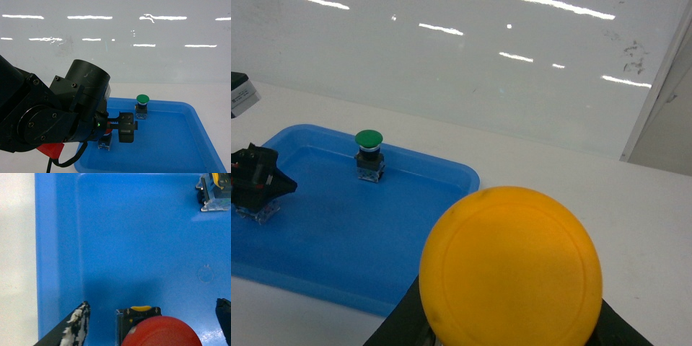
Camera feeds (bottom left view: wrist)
Operator: Work out how much the end effector should move sideways and vertically to point at the shallow blue tray located at (127, 238). No need to be exact.
Robot: Left 19 mm, up 16 mm.
Operator: How far the fingers are from the red button located at (161, 341)?
A. 30 mm B. 44 mm
Robot: A
Operator: By how much should the gripper move forward to bring its tips level with the shallow blue tray located at (127, 238)?
A. 68 mm B. 162 mm C. 105 mm
Robot: A
